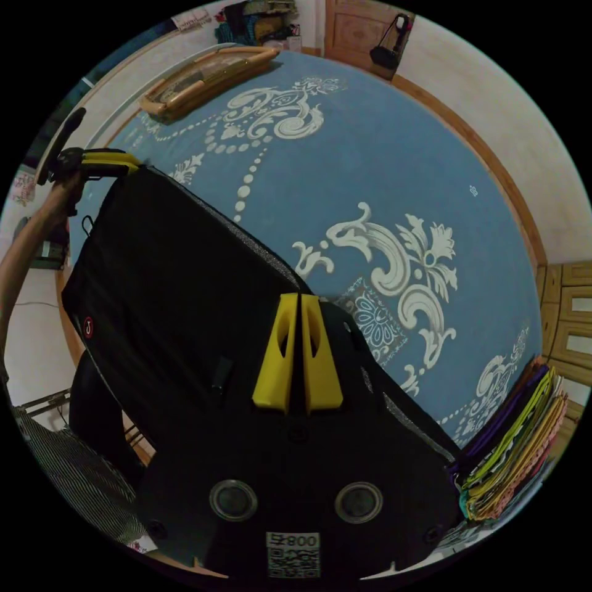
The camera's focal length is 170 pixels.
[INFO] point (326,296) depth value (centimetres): 18
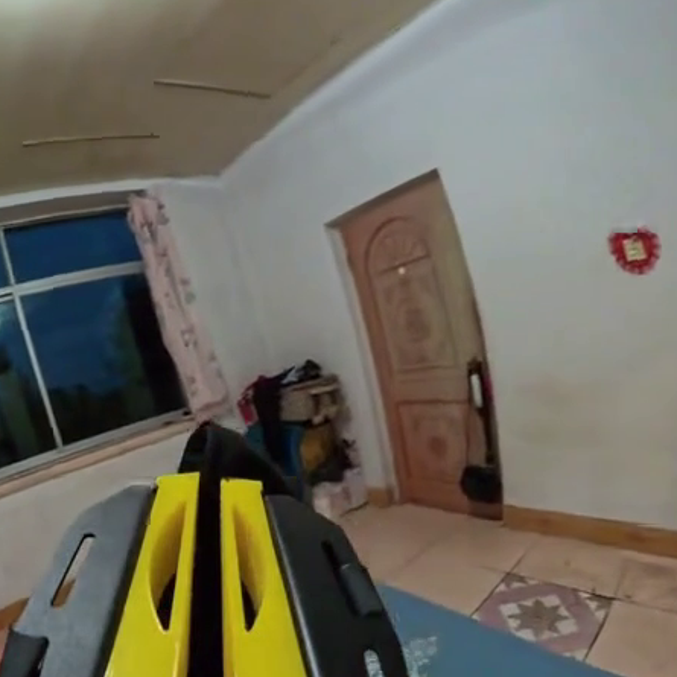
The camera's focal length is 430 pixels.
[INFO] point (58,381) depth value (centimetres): 299
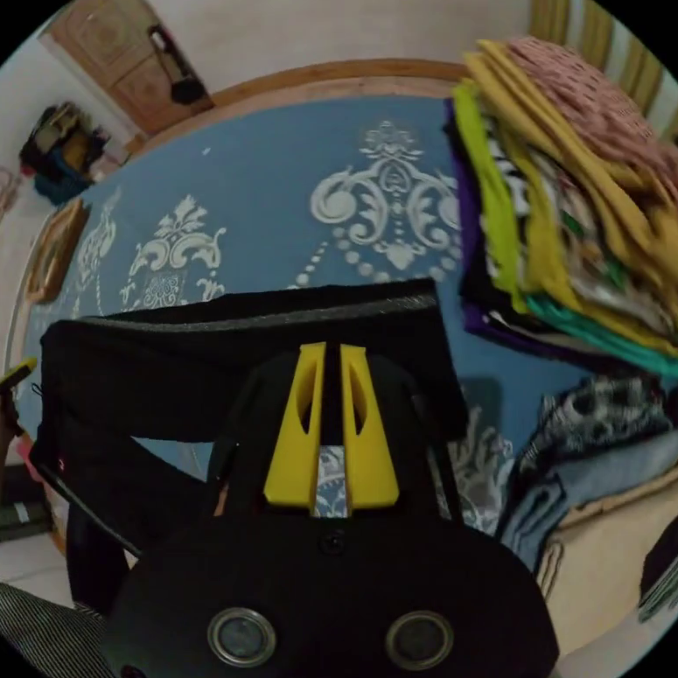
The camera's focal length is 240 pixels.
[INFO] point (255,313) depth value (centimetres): 26
